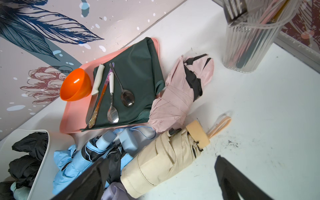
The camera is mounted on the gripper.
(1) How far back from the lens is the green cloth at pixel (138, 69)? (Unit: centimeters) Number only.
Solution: 34.1
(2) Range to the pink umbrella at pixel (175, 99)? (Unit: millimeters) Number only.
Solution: 223
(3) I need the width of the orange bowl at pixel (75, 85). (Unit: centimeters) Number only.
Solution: 11.8
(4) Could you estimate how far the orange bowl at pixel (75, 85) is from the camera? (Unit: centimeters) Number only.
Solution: 40.0
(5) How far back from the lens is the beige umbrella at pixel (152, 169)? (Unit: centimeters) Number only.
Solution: 19.1
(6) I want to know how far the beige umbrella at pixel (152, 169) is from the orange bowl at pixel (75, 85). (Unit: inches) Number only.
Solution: 15.5
